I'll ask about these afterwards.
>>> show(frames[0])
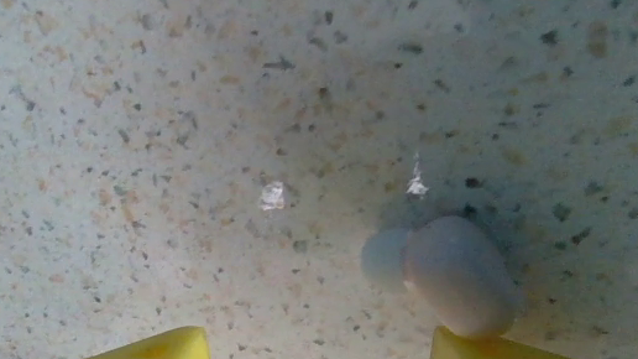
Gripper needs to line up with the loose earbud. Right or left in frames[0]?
Right
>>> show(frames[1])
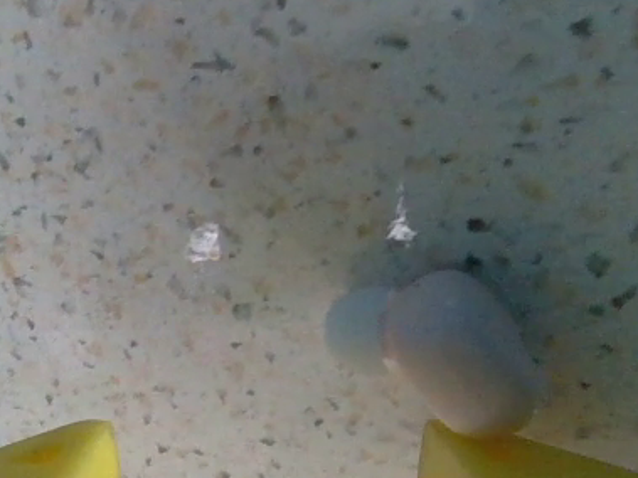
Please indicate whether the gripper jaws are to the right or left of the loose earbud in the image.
Left
